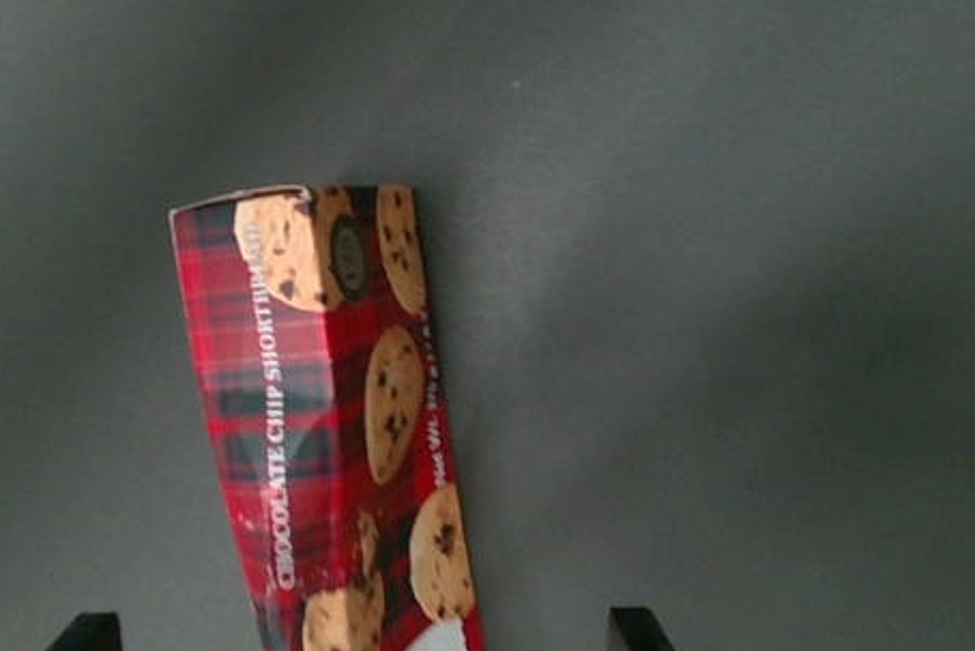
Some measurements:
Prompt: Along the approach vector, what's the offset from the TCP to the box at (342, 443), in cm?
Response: The approach-axis offset between the TCP and the box at (342, 443) is 6.4 centimeters.

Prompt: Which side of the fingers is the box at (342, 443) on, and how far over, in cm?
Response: Relative to the jaws, the side-to-side position of the box at (342, 443) is 0.8 centimeters to the left.

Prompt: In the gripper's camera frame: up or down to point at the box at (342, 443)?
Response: Pointing the TCP at the box at (342, 443) means moving it in the image up.

